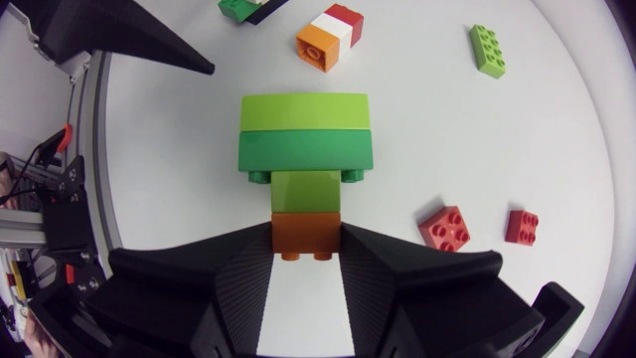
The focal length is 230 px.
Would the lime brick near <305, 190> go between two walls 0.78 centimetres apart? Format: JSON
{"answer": false}

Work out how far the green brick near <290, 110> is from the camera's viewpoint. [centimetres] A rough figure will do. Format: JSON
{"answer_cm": 10}

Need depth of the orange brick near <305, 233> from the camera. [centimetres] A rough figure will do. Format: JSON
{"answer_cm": 10}

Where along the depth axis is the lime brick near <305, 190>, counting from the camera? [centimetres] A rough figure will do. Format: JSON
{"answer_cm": 10}

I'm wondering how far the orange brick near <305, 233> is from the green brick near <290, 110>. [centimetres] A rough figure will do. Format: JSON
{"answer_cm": 6}

